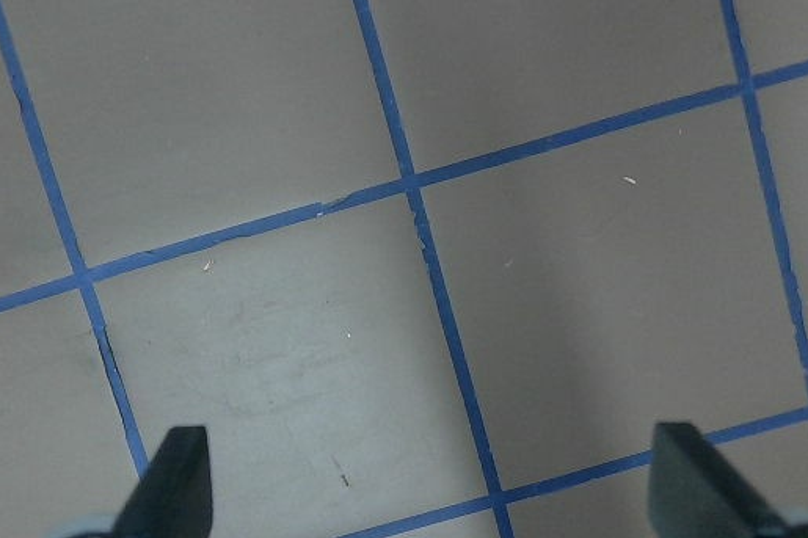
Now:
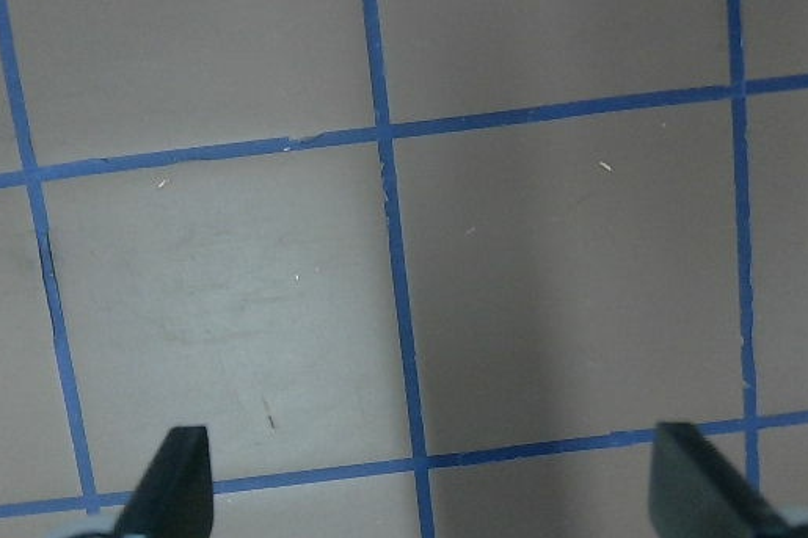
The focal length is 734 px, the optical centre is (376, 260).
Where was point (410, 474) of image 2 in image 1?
[488, 512]
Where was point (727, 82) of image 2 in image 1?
[734, 80]
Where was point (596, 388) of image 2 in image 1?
[659, 397]
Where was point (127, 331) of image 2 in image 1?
[193, 413]
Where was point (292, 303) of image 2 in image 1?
[348, 361]
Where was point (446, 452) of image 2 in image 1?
[520, 485]
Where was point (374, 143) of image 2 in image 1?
[402, 195]
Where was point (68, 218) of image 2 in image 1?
[122, 313]
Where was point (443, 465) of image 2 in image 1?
[519, 498]
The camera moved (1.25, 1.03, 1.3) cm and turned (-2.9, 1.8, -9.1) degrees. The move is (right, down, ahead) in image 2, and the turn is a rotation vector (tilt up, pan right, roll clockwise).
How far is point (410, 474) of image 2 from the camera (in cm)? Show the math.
Same point in image 1: (488, 512)
Lens distortion: small
Without the rotation = (488, 512) rotated by (2.9, -1.8, 9.1) degrees = (426, 483)
Parallax in x = 426 - 410 = 16 px
Pixels from centre = 426 - 376 = 50 px
Depth = (focal length * move right - pixels from centre * move ahead) / parallax = (734 * 1.25 - 50 * 1.3) / 16 = (917.5 - 65) / 16 = 852.5 / 16 = 53.3 cm
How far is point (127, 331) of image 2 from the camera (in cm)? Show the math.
Same point in image 1: (193, 413)
Lens distortion: small
Without the rotation = (193, 413) rotated by (2.9, -1.8, 9.1) degrees = (151, 343)
Parallax in x = 151 - 127 = 24 px
Pixels from centre = 151 - 376 = -225 px
Depth = (focal length * move right - pixels from centre * move ahead) / parallax = (734 * 1.25 - (-225) * 1.3) / 24 = (917.5 - (-292.5)) / 24 = 1210 / 24 = 50.4 cm
